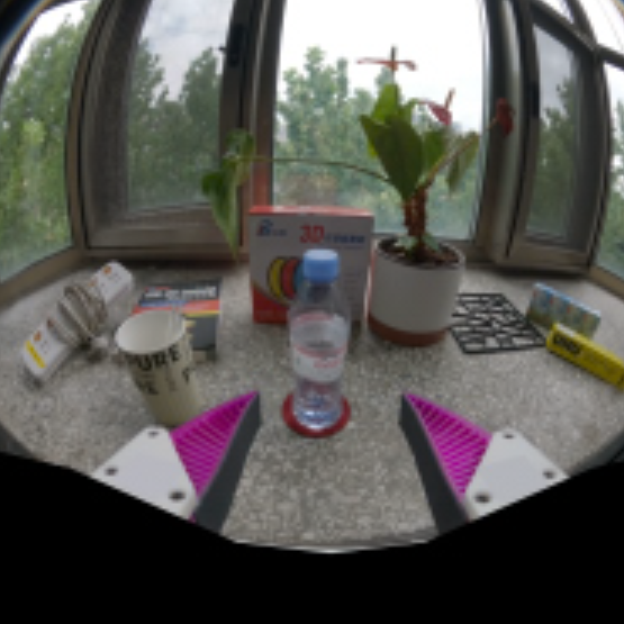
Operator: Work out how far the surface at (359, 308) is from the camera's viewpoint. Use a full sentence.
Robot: The camera sees the surface at (359, 308) at a depth of 0.547 m.
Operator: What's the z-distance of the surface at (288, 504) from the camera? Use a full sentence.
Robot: The scene depth at the surface at (288, 504) is 0.261 m.
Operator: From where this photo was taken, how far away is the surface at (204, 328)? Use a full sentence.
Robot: Measured from the camera, the surface at (204, 328) is 0.492 m away.
